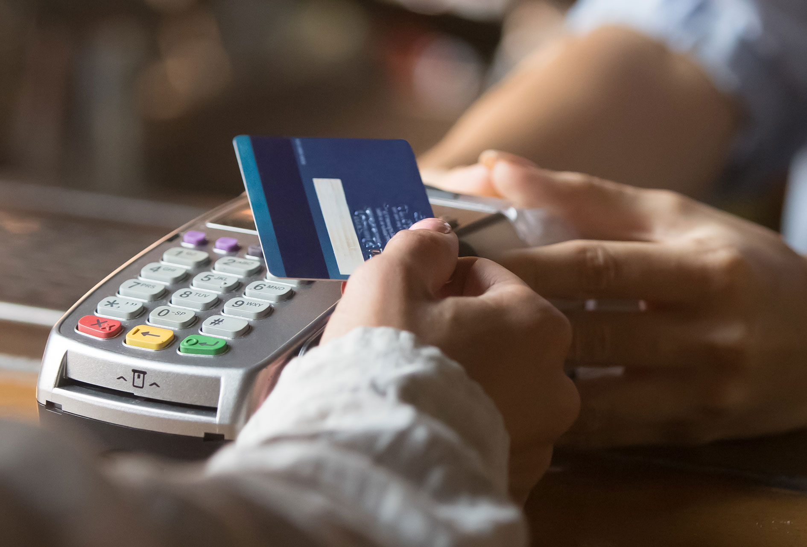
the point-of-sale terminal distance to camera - 35 centimetres
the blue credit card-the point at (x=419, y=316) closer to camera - the point at (x=419, y=316)
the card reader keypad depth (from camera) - 36 centimetres
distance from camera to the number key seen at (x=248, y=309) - 36 centimetres
